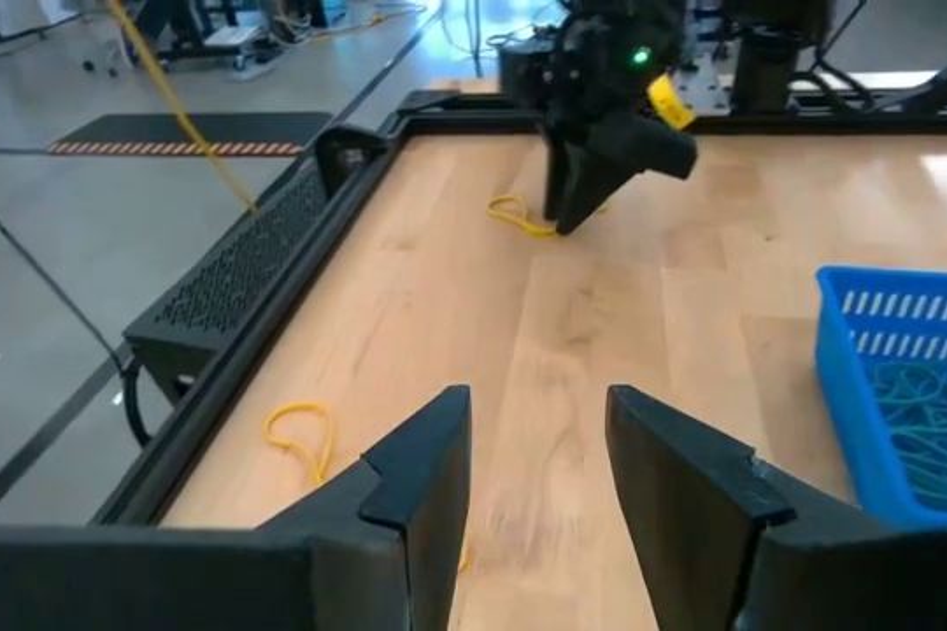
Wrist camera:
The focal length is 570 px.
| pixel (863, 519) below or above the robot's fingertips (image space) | Below. |
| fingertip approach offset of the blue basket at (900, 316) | 193 millimetres. |
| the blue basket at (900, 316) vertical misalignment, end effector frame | 47 millimetres down. |
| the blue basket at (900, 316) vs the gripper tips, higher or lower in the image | Higher. |
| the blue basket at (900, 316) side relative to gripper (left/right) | Right. |
